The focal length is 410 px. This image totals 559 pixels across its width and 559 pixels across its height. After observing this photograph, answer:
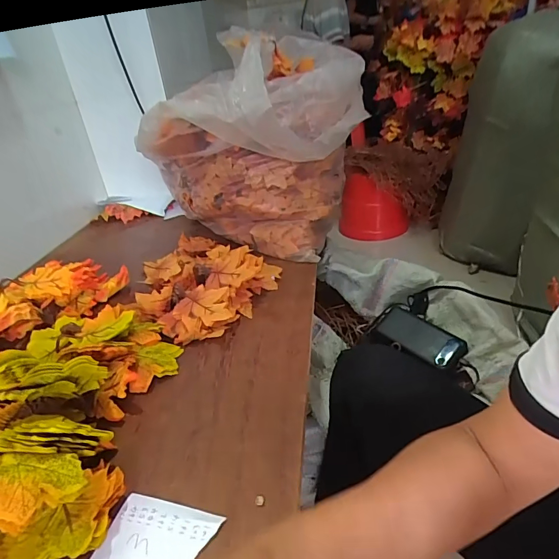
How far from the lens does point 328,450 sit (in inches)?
17.58

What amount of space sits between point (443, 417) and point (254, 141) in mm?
520

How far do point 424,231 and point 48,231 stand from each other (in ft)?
5.140

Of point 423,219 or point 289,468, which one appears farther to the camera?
point 423,219

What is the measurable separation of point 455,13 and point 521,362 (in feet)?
6.094

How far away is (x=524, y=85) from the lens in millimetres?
1168

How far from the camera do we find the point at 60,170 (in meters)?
1.135

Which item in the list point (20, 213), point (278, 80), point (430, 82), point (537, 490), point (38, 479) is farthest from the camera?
point (430, 82)

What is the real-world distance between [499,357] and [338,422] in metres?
0.363

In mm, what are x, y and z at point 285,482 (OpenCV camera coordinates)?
(6, 189, 376)

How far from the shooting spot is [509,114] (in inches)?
47.22

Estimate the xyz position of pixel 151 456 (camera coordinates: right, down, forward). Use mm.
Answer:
(-134, 187, 427)

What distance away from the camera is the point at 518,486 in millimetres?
293

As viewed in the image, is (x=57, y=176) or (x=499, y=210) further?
(x=499, y=210)

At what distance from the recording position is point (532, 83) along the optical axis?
45.50 inches

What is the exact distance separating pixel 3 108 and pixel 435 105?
1591 millimetres

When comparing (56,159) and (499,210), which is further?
(499,210)

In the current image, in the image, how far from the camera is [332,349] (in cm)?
74.3

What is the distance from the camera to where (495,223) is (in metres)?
1.396

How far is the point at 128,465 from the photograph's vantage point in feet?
1.363

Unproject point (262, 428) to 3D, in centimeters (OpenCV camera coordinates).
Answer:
(-1.9, 16.0, 43.5)

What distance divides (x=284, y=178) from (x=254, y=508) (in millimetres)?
574

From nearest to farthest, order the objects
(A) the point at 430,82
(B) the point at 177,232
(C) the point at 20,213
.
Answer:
(B) the point at 177,232
(C) the point at 20,213
(A) the point at 430,82
